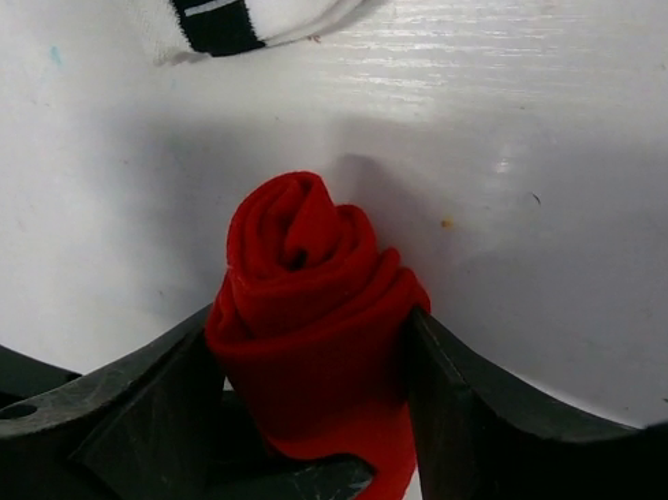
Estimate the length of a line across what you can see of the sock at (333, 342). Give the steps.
Real span ~ 5.1 cm
Edges: (249, 406), (417, 280)
Span in the image = sqrt((417 - 249)**2 + (406 - 280)**2) = 210 px
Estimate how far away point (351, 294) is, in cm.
12.3
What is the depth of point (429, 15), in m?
0.11
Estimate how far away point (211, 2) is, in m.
0.13
